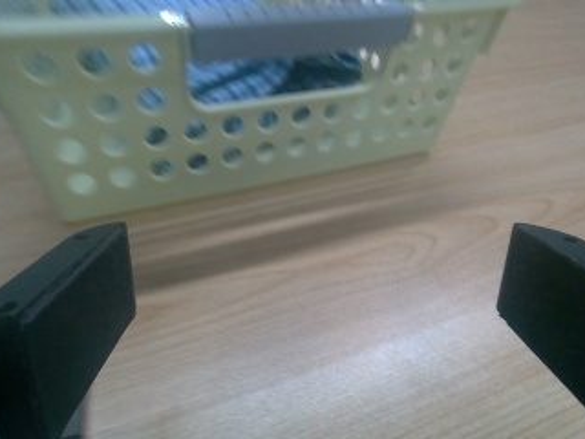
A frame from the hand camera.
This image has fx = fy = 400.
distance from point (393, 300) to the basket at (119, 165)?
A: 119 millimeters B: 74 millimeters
A

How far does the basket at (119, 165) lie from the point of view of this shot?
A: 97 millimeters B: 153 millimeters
B

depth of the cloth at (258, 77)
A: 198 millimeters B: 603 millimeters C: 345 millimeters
A

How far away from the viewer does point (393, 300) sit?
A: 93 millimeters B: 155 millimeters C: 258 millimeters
B

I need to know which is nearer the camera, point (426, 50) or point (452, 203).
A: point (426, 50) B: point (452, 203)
A

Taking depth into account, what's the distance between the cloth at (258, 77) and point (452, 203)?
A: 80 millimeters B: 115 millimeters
B

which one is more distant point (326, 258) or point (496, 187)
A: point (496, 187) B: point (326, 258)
A

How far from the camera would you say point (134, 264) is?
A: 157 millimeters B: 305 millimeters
A

